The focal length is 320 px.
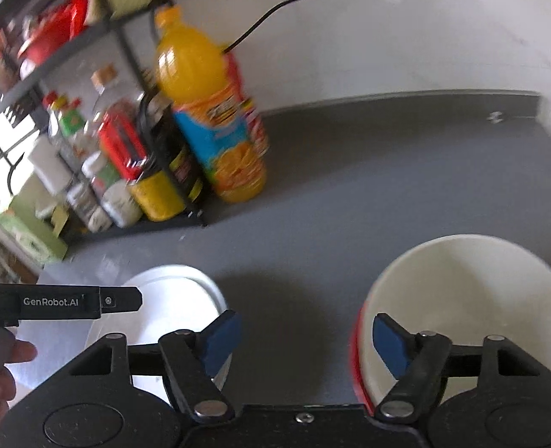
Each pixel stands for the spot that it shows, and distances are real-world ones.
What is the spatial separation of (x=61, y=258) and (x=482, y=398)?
69.1cm

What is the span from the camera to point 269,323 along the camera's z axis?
1.084ft

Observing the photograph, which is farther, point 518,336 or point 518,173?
point 518,173

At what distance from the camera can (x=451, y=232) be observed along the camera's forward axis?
331 millimetres

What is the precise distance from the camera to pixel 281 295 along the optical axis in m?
0.349

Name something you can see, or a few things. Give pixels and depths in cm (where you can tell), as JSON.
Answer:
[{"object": "pale wall", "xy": [423, 24], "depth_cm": 37.7}, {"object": "white bowl", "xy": [478, 308], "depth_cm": 21.7}, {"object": "grey countertop", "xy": [381, 182], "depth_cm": 41.6}, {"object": "black wire rack", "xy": [83, 46]}]

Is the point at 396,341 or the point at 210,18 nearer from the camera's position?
the point at 396,341

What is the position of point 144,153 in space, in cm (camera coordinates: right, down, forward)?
(-18.1, -9.8, 40.1)

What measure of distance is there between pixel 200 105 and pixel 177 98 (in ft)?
0.101

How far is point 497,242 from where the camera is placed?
19.0cm

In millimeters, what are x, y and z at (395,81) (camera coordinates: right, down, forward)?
(194, -242, 463)

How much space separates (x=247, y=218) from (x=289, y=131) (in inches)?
7.90

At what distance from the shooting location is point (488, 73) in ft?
1.331

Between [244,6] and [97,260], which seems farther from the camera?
[97,260]

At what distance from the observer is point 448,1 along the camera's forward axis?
1.094 ft

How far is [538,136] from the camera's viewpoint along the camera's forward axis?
1.267ft

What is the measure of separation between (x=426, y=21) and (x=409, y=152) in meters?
0.219

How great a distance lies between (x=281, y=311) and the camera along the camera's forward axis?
336mm
